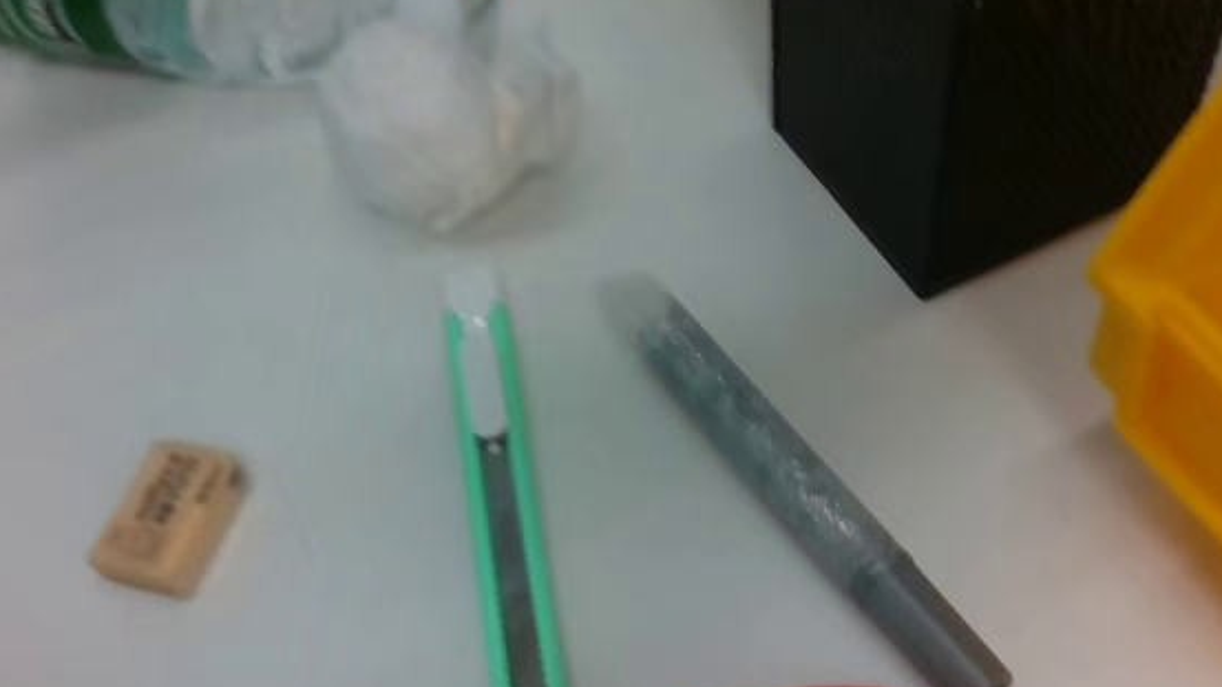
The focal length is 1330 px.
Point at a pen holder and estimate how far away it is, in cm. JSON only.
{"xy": [997, 34], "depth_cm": 26.1}
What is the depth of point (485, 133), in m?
0.34
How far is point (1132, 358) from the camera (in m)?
0.25
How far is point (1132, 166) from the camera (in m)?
0.31
